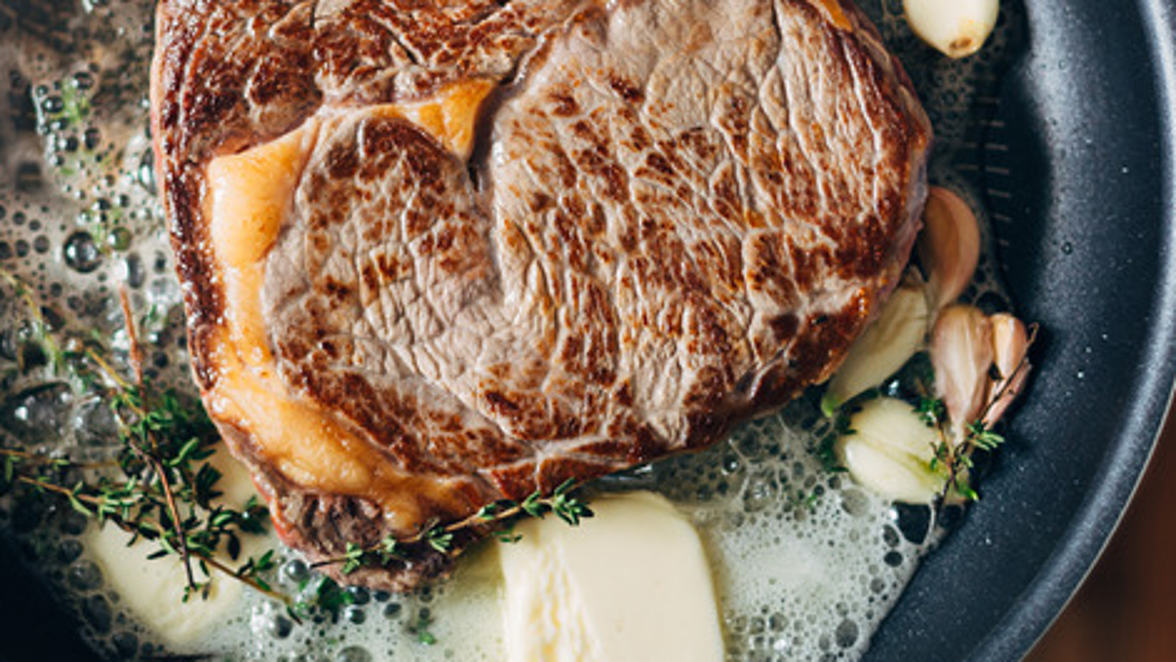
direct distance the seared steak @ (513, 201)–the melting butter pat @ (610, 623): 0.09 m
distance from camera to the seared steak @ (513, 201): 0.32 m
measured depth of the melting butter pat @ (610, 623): 0.34 m
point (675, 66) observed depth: 0.32 m
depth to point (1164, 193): 0.33 m
